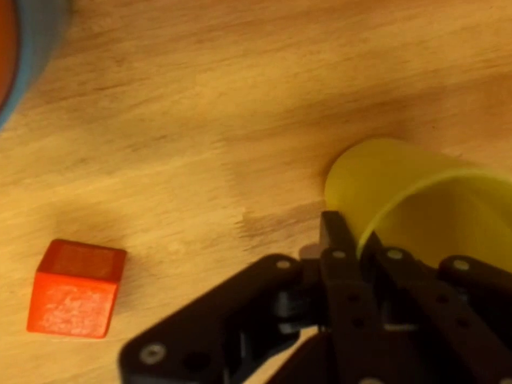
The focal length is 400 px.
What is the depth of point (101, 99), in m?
0.177
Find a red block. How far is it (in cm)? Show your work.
Pixel: (82, 267)
Edges: (68, 335), (84, 243)
Size in pixels = √((84 − 68)² + (335 − 243)²) = 93 px
Real size ≈ 4.5 cm
Distance = focal length × real size ÷ size in pixels = 400 × 4.5 ÷ 93 = 19.4 cm
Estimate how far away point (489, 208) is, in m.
0.176
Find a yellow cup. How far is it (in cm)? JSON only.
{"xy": [444, 207], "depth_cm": 20.0}
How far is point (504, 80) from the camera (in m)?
0.212
